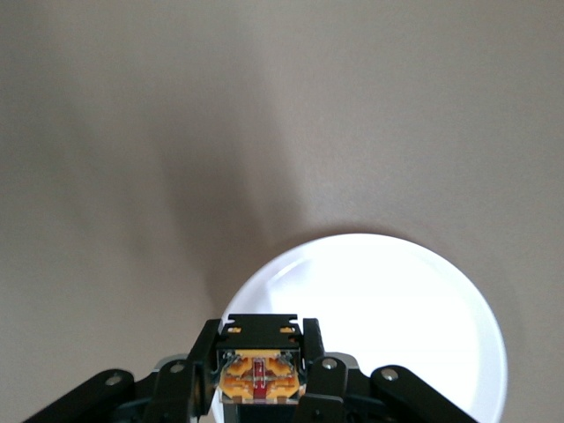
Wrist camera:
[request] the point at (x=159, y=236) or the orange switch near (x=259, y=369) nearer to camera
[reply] The orange switch near (x=259, y=369)
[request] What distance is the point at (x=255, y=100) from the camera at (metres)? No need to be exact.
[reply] 0.21 m
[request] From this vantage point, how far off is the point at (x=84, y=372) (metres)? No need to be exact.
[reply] 0.23 m
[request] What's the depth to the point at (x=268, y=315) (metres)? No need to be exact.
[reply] 0.16 m
